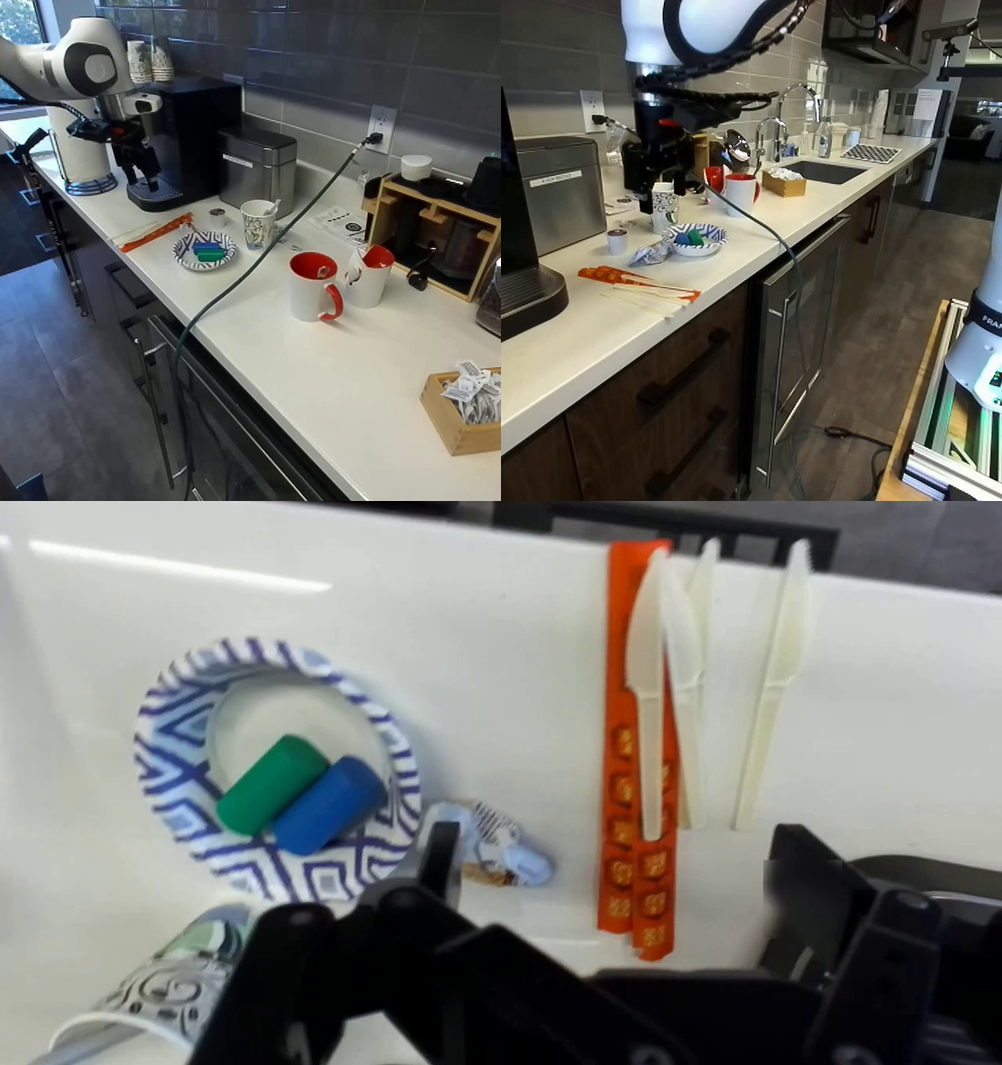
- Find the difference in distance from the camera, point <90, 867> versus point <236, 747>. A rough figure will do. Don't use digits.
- five centimetres
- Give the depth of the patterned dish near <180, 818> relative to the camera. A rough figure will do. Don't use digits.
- thirty-one centimetres
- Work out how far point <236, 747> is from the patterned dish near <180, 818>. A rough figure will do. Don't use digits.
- five centimetres
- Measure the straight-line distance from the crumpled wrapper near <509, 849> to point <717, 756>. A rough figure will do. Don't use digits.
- twelve centimetres
